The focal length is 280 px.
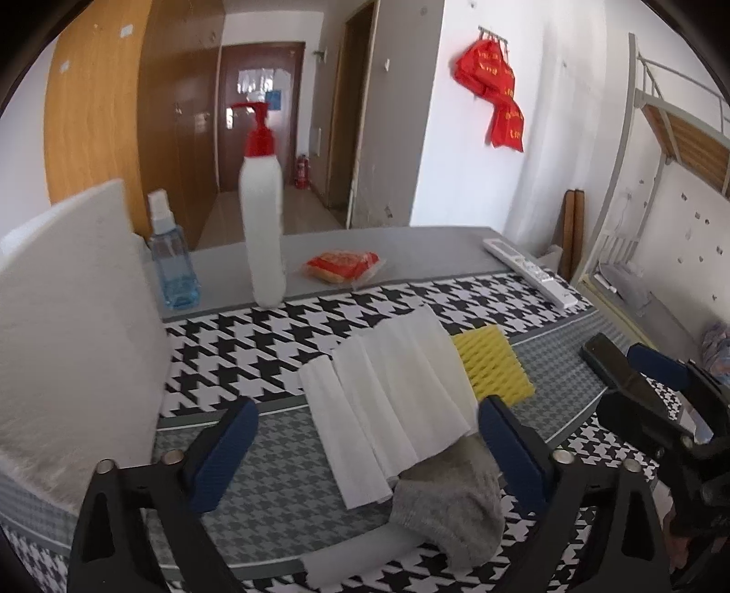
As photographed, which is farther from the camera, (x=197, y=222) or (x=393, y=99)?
(x=197, y=222)

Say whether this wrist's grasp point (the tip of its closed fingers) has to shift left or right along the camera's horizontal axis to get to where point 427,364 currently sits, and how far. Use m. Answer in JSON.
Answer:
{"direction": "right", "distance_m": 0.041}

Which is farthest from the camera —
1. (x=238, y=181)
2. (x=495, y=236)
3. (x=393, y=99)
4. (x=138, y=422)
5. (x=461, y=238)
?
(x=238, y=181)

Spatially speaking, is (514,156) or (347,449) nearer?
(347,449)

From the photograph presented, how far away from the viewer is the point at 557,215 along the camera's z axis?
171.0 cm

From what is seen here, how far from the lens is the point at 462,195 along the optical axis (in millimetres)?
1337

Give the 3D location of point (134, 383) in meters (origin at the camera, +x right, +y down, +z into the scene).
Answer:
(-0.155, 0.044, 0.136)

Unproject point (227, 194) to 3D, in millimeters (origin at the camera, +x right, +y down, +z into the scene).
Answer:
(-1746, -1543, 2974)

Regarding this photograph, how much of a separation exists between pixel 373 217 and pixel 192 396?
171.5cm

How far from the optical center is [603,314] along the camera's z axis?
0.347m

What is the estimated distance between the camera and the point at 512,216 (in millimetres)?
1565

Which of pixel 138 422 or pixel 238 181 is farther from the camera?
pixel 238 181

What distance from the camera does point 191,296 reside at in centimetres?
26.3

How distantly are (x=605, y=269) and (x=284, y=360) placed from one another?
1.646m

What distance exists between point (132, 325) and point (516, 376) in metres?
0.262

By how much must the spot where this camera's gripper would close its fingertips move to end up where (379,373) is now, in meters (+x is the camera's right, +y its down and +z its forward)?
(0.009, 0.005, 0.065)

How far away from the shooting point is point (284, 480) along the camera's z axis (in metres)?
0.150

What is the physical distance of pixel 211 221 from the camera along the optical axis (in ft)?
7.582

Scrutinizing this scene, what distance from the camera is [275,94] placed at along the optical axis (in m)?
2.466

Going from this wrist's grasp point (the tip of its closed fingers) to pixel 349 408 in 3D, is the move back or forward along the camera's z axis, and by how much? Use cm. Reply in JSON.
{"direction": "forward", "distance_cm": 5.0}

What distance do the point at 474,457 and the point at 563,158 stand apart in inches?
84.51

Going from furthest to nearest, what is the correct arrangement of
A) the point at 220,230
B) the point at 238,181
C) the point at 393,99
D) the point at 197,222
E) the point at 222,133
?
the point at 238,181 > the point at 222,133 > the point at 220,230 > the point at 197,222 > the point at 393,99

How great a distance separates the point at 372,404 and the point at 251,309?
0.548 feet

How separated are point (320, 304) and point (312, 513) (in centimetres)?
20.0

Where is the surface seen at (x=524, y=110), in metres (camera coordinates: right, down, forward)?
(0.888, -1.165, 1.070)

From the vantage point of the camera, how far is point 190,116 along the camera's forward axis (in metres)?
1.388

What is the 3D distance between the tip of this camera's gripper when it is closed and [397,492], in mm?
65
